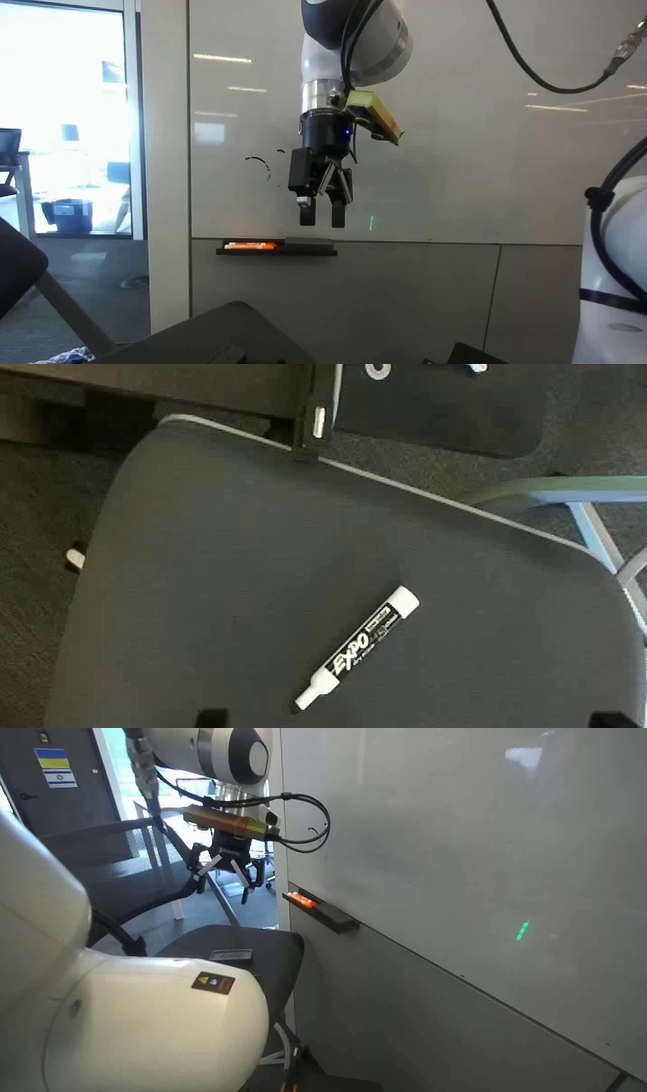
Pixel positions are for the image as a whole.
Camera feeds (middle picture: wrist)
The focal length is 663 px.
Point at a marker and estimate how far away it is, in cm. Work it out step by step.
Position in the image: (358, 649)
Edge pixels: (295, 709), (411, 593)
Size in the image = √((411 - 295)² + (709 - 593)²) = 164 px
Real size ≈ 11.9 cm
Distance = focal length · real size / size in the image = 663 · 11.9 / 164 = 48.1 cm
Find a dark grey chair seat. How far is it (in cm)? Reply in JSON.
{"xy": [500, 655], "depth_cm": 51.2}
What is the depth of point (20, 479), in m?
1.075
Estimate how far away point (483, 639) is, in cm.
50.6
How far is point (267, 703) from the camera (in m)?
0.473
